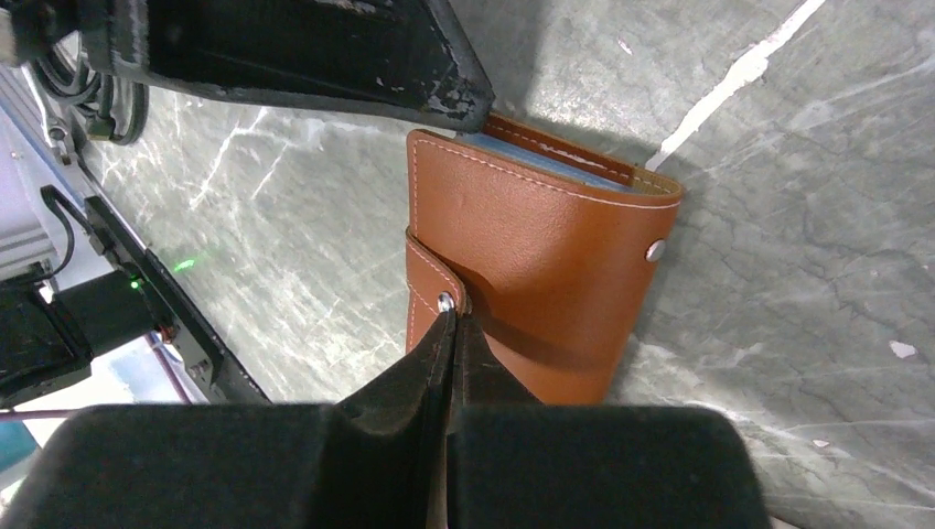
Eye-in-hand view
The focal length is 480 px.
<question>From fingertips to the card holder at <544, 219>, what's the distance? Tell me briefly.</question>
<answer>Approximately 0.048 meters.</answer>
